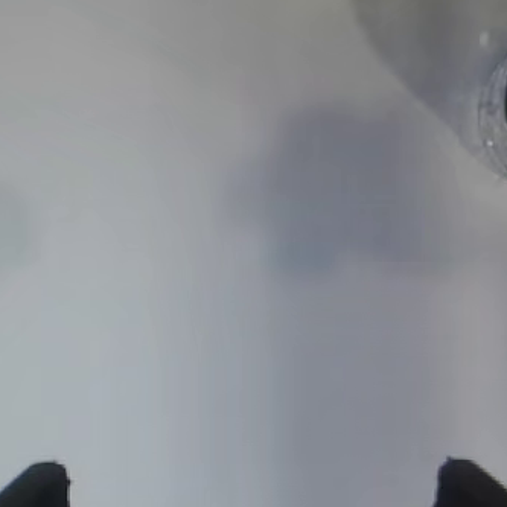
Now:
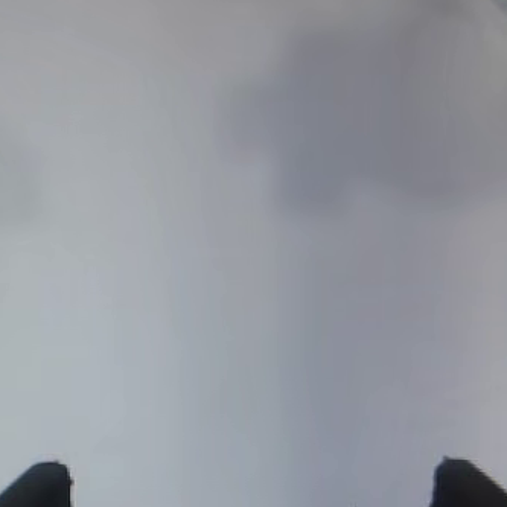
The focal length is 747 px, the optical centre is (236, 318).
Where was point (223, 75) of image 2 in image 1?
[217, 211]
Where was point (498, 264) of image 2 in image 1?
[479, 385]
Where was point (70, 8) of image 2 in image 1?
[78, 153]
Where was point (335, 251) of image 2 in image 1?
[324, 373]
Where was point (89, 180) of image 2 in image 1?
[90, 307]
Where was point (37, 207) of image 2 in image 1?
[41, 333]
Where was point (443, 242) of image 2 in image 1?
[426, 365]
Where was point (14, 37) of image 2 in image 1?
[26, 178]
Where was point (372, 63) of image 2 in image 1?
[355, 201]
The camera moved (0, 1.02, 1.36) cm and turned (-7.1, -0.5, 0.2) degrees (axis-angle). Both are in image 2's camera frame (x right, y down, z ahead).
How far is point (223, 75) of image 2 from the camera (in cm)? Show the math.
In image 1: (217, 211)
Lens distortion: small
Without the rotation = (217, 211) rotated by (7.1, 0.5, -0.2) degrees = (223, 114)
Shift in y = 114 − 75 = 39 px
Pixels from centre = 114 − 318 = -204 px
Depth = (focal length × move down − pixels from centre × move ahead) ÷ shift = (747 × 1.02 − (-204) × 1.36) ÷ 39 = (761.94 − (-277.44)) ÷ 39 = 1039.38 ÷ 39 = 26.7 cm
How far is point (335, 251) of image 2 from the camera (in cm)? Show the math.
In image 1: (324, 373)
Lens distortion: small
Without the rotation = (324, 373) rotated by (7.1, 0.5, -0.2) degrees = (331, 280)
Shift in y = 280 − 251 = 29 px
Pixels from centre = 280 − 318 = -38 px
Depth = (focal length × move down − pixels from centre × move ahead) ÷ shift = (747 × 1.02 − (-38) × 1.36) ÷ 29 = (761.94 − (-51.68)) ÷ 29 = 813.62 ÷ 29 = 28.1 cm
